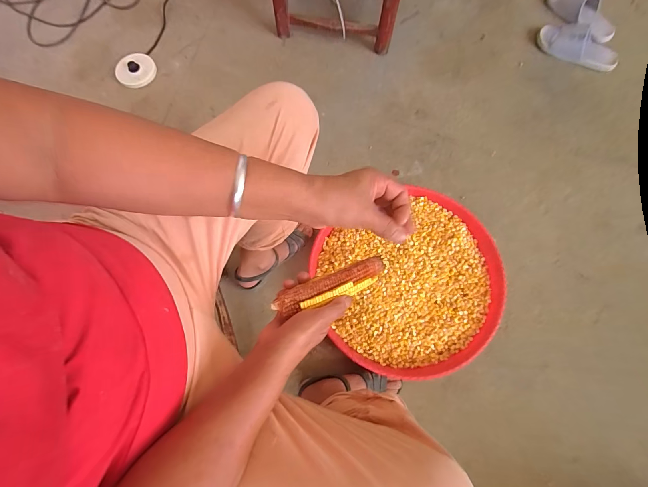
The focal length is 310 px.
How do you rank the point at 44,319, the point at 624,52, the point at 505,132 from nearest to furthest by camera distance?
the point at 44,319 → the point at 505,132 → the point at 624,52

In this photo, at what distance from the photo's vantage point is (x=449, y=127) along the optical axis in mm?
943

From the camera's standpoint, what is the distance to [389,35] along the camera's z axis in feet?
3.14

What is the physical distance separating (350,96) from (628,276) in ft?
3.01

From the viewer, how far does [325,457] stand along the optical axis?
1.004ft

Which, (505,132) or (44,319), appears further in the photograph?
(505,132)

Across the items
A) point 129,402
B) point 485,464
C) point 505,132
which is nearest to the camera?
point 129,402

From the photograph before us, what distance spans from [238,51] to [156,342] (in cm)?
103.6

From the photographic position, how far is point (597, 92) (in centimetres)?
96.6

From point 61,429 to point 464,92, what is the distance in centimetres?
116.2

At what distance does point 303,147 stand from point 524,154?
2.544 ft

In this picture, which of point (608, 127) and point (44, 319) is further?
point (608, 127)

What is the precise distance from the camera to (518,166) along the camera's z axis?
88.3cm

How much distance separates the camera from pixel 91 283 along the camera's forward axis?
27.7 centimetres

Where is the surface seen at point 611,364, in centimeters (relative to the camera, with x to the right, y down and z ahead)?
(68.4, 28.8, 72.8)

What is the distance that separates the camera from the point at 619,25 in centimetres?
107.0

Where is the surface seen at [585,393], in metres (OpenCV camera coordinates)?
(0.613, 0.351, 0.715)

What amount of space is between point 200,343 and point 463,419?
0.64 m

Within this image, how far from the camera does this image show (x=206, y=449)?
0.28 m

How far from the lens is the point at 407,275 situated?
2.481 ft

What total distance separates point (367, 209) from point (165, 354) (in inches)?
9.95

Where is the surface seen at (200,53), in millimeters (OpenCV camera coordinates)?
(-409, -627, 1012)

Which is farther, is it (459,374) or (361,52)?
(361,52)
